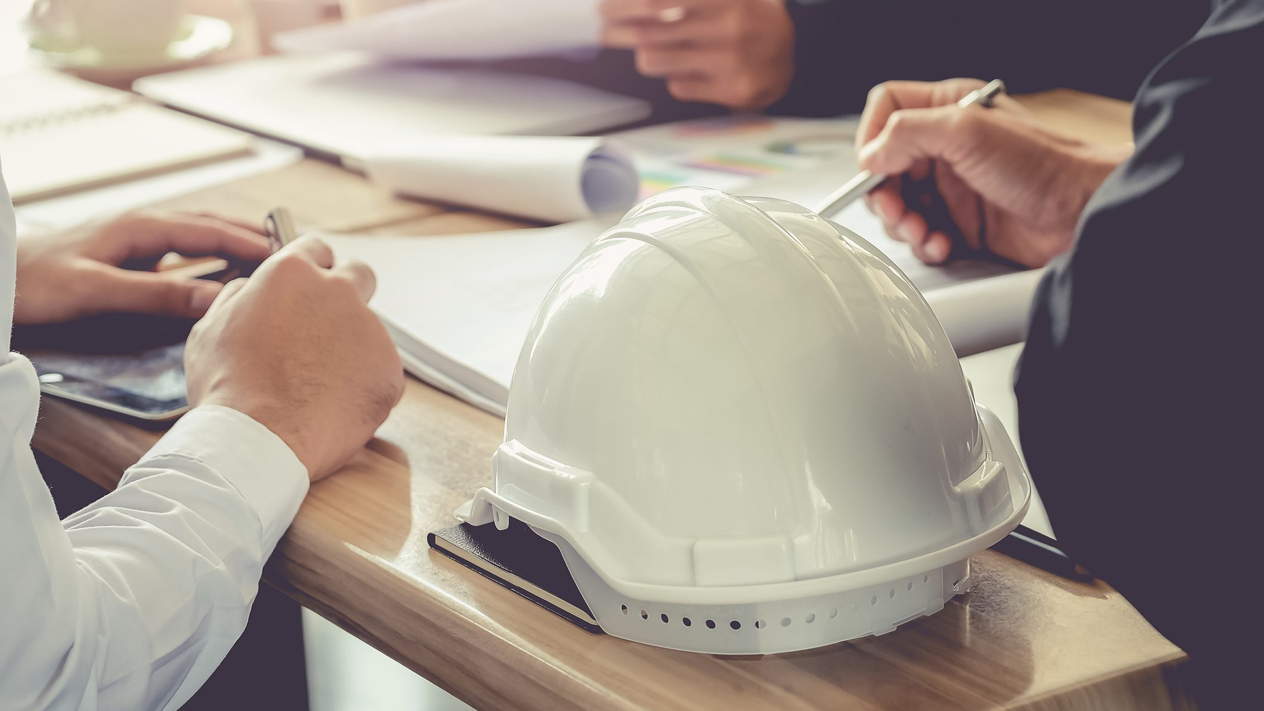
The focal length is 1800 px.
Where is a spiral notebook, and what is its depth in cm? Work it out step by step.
Pixel: (95, 135)
Edges: (0, 129), (252, 146)
Span in the image = sqrt((252 - 0)^2 + (146 - 129)^2) = 253 px
True span ≈ 21.5 cm
Depth = focal length * true span / span in the image = 1800 * 21.5 / 253 = 153.0 cm
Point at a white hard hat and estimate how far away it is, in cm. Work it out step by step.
Pixel: (749, 434)
Edges: (526, 348), (1002, 533)
Span in the image = sqrt((1002 - 526)^2 + (533 - 348)^2) = 511 px
True span ≈ 22.9 cm
Depth = focal length * true span / span in the image = 1800 * 22.9 / 511 = 80.7 cm
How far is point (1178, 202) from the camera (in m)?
0.811
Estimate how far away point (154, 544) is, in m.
0.908
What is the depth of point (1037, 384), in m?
0.840
